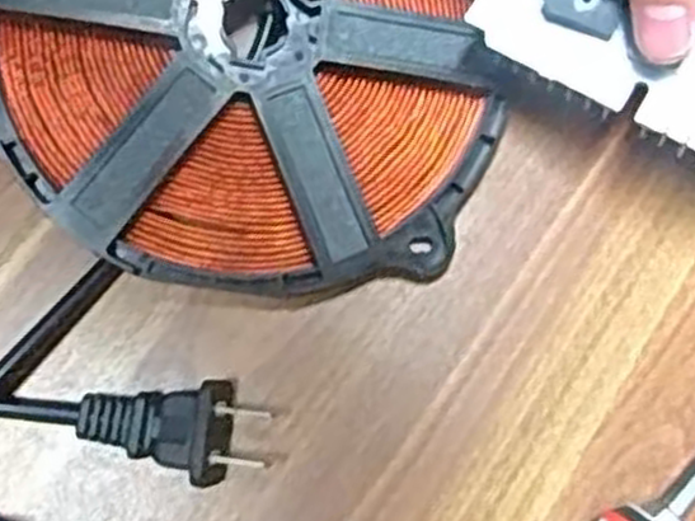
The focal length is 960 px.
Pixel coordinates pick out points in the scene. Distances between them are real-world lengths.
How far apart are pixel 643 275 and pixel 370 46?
0.353 feet

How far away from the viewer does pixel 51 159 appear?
0.28 metres

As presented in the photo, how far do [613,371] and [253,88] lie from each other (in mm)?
135

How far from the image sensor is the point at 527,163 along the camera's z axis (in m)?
0.30

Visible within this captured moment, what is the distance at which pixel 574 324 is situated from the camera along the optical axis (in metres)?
0.29

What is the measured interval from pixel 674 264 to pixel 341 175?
0.10m

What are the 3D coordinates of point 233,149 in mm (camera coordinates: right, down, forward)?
(-34, -33, 283)

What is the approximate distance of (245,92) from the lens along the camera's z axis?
0.28 metres

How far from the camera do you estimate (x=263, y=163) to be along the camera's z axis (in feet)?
0.93

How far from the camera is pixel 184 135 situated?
27.7 centimetres

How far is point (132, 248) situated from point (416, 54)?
102 millimetres

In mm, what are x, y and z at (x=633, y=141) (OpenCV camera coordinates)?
(90, -38, 303)

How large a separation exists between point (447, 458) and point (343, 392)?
1.37 inches

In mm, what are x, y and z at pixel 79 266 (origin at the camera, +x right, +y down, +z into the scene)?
(-79, 1, 286)

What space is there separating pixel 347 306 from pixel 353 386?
0.075 feet

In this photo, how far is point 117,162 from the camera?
10.77 inches

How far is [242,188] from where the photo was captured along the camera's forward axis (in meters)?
0.28

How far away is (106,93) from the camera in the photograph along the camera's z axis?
28.0 centimetres
